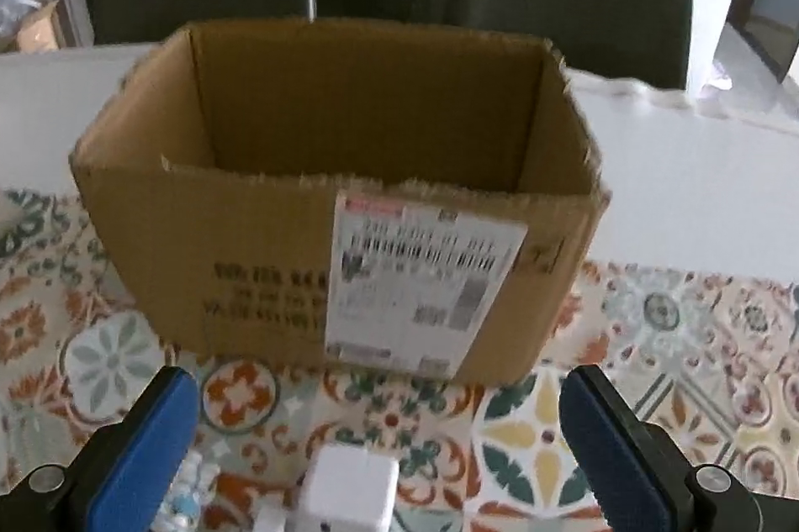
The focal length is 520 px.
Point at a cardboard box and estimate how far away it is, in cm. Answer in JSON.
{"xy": [338, 234], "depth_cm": 20.6}
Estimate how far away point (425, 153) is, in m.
0.346
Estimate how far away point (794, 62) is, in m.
2.052
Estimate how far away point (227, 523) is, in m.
0.239
